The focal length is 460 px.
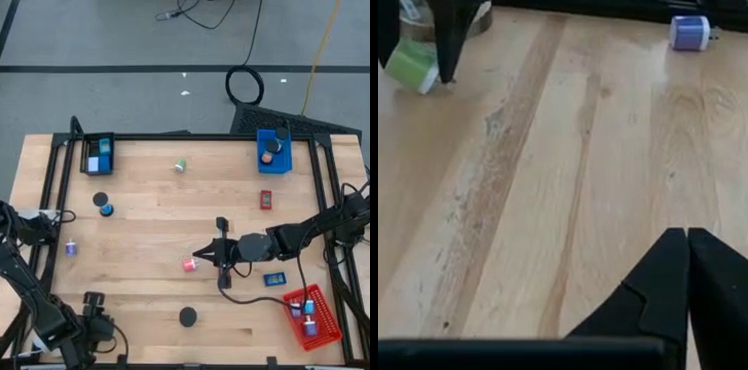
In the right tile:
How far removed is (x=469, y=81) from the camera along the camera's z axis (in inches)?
16.18

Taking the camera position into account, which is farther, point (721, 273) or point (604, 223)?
point (604, 223)

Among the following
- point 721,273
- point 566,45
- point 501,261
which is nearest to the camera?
point 721,273

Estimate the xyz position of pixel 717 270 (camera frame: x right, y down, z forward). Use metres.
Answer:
(0.027, 0.015, 0.078)

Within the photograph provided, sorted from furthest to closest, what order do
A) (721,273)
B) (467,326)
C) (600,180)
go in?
(600,180), (467,326), (721,273)

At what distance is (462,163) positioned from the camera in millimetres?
334

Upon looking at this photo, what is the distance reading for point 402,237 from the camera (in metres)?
0.287

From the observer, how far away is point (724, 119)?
0.371 meters

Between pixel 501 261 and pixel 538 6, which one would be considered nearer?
pixel 501 261

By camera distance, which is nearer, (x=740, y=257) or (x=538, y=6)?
(x=740, y=257)

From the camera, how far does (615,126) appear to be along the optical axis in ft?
1.197

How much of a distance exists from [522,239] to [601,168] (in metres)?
0.081

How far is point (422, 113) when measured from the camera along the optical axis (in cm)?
37.6

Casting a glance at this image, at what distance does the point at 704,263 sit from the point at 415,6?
451 millimetres

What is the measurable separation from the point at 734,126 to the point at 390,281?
0.273 metres

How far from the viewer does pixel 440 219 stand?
0.976 ft

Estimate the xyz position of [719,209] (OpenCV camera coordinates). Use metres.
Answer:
(0.105, 0.017, 0.298)

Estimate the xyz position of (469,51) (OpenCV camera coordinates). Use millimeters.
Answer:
(-87, -126, 448)

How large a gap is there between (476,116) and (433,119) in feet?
0.102

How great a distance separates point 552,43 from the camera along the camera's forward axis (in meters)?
0.463

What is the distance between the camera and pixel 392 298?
25.8 centimetres

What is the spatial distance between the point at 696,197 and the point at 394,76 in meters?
0.256

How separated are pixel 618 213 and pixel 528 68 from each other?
7.55 inches
